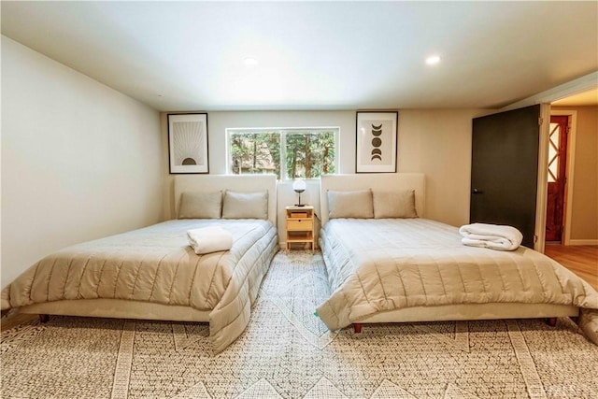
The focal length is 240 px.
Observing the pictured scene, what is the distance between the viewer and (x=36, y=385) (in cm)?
130

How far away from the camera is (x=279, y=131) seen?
3.96 m

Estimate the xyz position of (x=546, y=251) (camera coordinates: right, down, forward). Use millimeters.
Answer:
(3670, 777, 3623)

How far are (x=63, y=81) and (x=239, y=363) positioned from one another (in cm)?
293

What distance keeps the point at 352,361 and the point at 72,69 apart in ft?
11.5

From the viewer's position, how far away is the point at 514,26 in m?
1.75

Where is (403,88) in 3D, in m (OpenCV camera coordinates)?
(1.25, -1.34, 2.93)

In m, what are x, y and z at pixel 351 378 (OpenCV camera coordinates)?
(0.29, 0.99, 1.35)

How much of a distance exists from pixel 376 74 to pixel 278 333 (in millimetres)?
2565

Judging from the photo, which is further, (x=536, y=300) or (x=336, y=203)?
(x=336, y=203)

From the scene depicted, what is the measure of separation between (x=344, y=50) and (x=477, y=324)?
7.88ft

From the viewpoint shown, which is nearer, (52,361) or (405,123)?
(52,361)

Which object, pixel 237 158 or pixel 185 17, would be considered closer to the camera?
pixel 185 17

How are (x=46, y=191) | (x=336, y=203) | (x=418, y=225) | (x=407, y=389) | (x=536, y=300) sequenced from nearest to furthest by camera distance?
(x=407, y=389) → (x=536, y=300) → (x=46, y=191) → (x=418, y=225) → (x=336, y=203)

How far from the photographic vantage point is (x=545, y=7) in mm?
1552

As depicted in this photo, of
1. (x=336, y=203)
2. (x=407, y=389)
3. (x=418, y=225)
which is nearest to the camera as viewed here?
(x=407, y=389)

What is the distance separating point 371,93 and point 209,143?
2.54 m

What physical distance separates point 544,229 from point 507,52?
2258 millimetres

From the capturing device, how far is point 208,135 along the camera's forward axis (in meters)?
3.92

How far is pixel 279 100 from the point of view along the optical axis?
11.0 feet

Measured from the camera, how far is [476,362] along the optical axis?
4.81 ft

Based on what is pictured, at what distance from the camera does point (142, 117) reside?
3.47 m

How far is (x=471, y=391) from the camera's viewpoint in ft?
4.17
